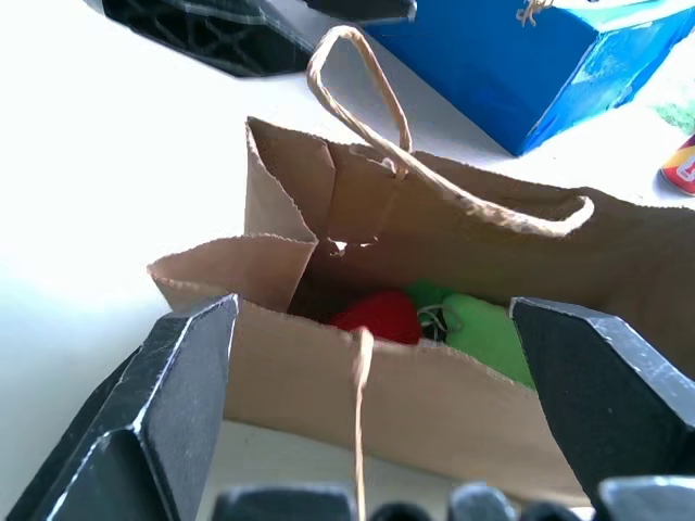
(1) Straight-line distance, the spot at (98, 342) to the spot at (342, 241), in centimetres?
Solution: Estimated: 13.8 cm.
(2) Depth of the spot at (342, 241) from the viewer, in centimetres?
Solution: Estimated at 21.2 cm.
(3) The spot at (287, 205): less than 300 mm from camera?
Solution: Yes.
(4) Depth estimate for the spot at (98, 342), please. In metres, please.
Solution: I'd say 0.222 m.
